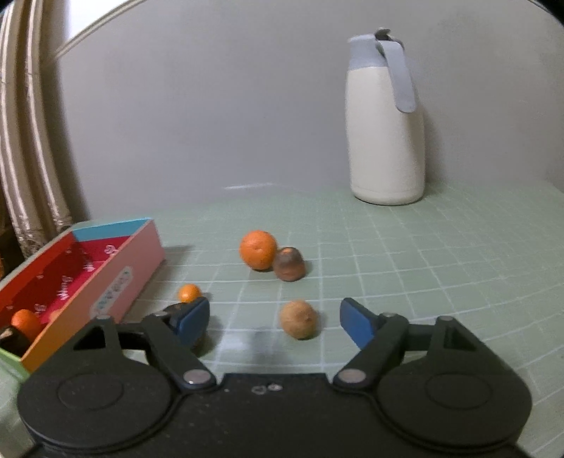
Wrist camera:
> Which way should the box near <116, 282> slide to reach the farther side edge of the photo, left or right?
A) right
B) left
A
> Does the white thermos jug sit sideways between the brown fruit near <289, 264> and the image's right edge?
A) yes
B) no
A
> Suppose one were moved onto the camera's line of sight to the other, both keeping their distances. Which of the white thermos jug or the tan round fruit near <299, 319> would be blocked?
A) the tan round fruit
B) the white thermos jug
B
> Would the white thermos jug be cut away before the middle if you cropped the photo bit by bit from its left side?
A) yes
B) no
B
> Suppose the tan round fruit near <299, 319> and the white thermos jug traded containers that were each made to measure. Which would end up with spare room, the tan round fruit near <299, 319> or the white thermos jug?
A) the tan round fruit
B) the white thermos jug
A
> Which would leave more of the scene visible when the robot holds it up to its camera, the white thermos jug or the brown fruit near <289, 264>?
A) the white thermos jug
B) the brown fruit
B
